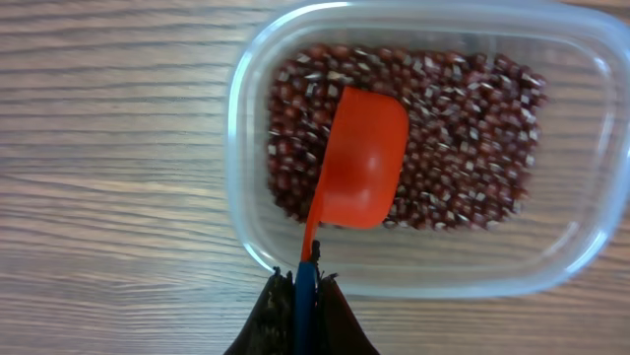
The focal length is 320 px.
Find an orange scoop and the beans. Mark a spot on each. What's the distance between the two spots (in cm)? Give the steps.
Orange scoop: pixel (359, 159), depth ≈ 14.2 cm
Beans: pixel (463, 148), depth ≈ 16.8 cm
Difference across the image ≈ 5.9 cm
Depth difference = 16.8 − 14.2 = 2.6 cm
Distance = √(difference across the image² + depth difference²) = √(5.9² + 2.6²) = 6.4 cm
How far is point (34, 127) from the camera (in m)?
0.186
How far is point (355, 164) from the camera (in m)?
0.142
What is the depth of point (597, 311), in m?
0.232
